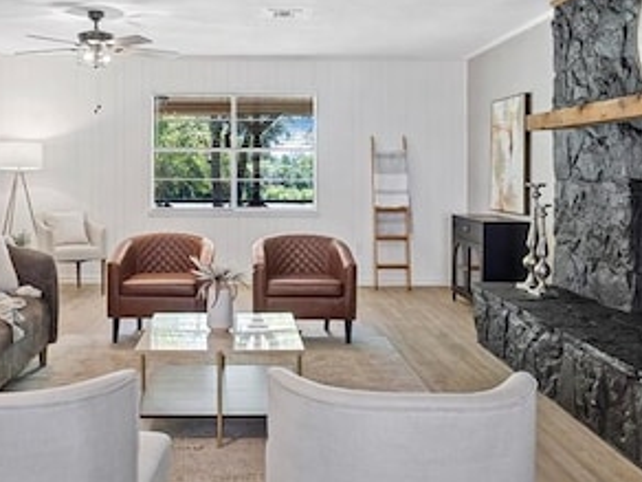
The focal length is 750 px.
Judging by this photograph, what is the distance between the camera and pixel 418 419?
1.67m

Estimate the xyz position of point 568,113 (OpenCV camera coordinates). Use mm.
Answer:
(1506, -796, 4718)

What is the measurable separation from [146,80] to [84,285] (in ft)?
7.64

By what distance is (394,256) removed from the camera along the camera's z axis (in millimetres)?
8432

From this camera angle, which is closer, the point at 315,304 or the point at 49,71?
the point at 315,304

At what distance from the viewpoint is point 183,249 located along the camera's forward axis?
5940 mm

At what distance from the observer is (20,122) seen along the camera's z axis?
7.85 metres

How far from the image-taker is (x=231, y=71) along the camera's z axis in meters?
8.09

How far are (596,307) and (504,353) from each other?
0.67 m

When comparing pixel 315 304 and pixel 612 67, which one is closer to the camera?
pixel 612 67

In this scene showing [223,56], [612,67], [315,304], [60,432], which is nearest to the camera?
[60,432]

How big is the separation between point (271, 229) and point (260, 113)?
4.31 feet

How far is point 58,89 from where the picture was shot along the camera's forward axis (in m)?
7.86

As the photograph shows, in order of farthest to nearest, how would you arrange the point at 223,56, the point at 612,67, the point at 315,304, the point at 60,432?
the point at 223,56 → the point at 315,304 → the point at 612,67 → the point at 60,432

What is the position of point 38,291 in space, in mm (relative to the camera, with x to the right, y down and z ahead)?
(-1777, 316, 4565)

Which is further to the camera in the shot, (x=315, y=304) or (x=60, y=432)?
(x=315, y=304)

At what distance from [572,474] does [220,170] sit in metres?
5.62

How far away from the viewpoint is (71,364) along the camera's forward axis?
4.84 m

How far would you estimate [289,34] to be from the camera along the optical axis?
653 cm

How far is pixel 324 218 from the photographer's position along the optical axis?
8.35 m

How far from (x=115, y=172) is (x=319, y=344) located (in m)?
3.60

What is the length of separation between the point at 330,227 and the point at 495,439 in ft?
22.0

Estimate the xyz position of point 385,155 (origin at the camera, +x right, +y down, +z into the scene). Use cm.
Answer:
(69, -96, 827)
